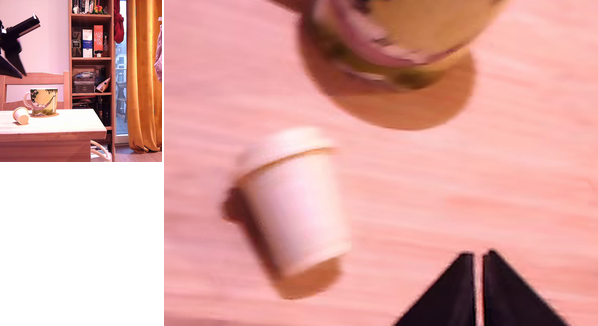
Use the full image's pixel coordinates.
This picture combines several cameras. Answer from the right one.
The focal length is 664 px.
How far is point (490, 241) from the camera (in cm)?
27.1
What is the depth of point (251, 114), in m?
0.26
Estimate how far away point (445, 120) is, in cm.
29.5
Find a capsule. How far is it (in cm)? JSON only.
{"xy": [294, 199], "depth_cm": 21.4}
